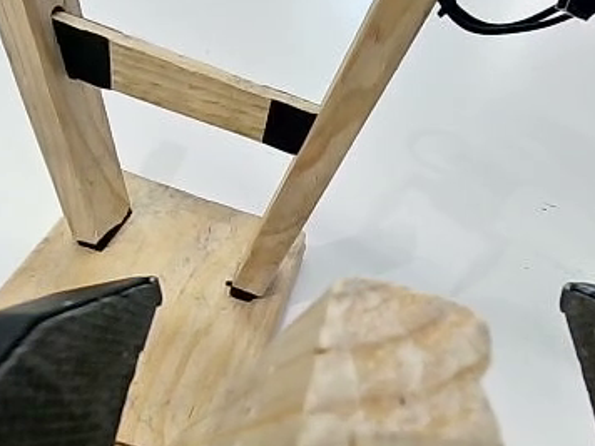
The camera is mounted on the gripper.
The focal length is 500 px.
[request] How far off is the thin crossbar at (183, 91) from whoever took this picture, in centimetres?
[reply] approx. 22.6 centimetres
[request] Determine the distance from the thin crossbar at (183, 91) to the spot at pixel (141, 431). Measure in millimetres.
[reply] approx. 156 millimetres
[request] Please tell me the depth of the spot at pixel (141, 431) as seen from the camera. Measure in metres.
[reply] approx. 0.244 metres
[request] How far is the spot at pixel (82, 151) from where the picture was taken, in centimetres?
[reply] approx. 26.5 centimetres
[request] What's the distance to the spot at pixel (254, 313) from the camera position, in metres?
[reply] approx. 0.298 metres
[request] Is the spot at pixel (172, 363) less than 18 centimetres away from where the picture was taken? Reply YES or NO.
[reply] NO
